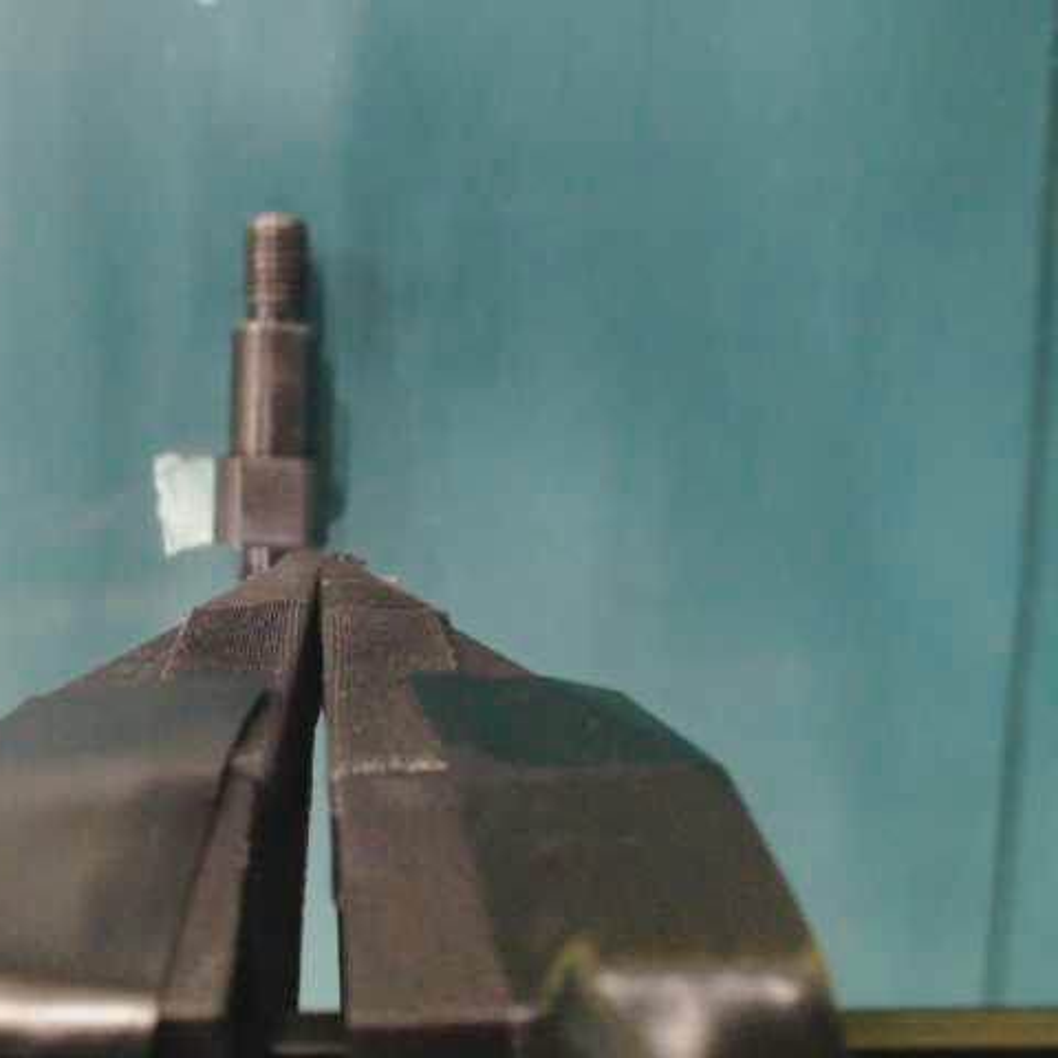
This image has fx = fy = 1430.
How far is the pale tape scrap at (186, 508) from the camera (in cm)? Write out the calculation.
Physical span ~ 1.7 cm
Endpoints: (186, 455), (186, 552)
Apparent span = 552 - 455 = 97 px
Depth = focal length * physical span / apparent span = 1430 * 1.7 / 97 = 25.1 cm
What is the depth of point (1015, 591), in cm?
25.7
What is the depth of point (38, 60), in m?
0.23
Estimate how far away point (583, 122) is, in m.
0.24
